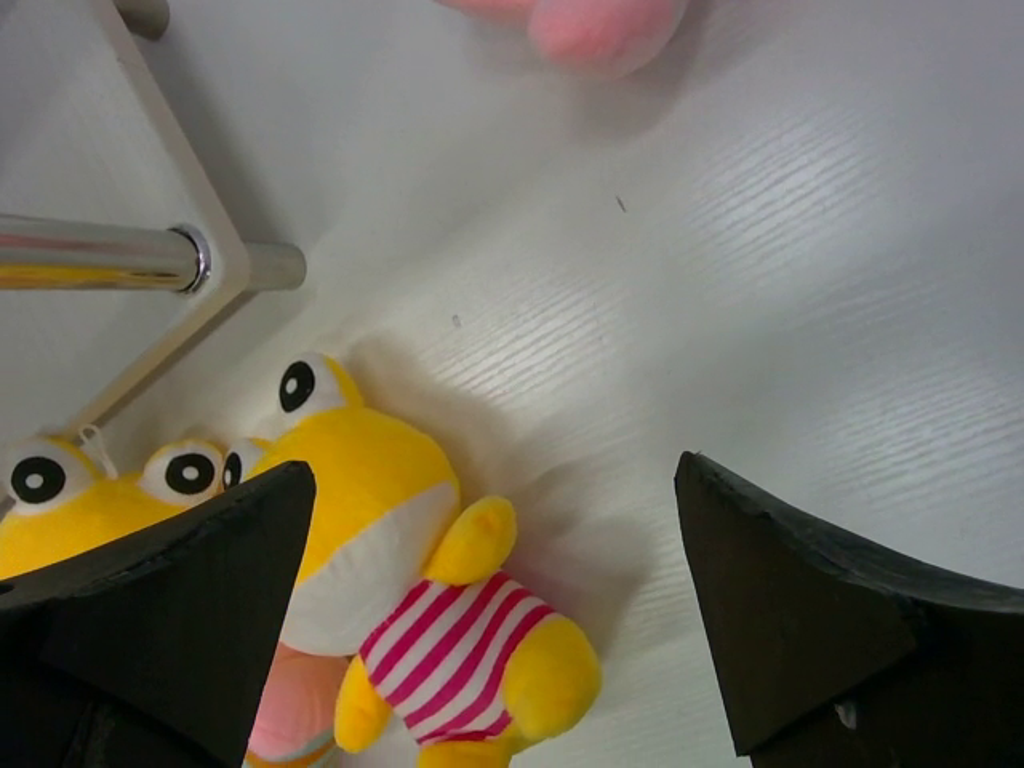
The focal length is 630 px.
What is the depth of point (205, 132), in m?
0.337
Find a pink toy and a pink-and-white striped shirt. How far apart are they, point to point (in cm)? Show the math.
Pink toy: pixel (610, 39), depth ≈ 18.4 cm
Pink-and-white striped shirt: pixel (436, 660), depth ≈ 24.7 cm
Gap across the image ≈ 21.7 cm
Depth gap = 24.7 - 18.4 = 6.3 cm
Distance = √(gap across the image² + depth gap²) = √(21.7² + 6.3²) = 22.6 cm
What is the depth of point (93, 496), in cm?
31.4
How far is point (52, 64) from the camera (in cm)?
28.4
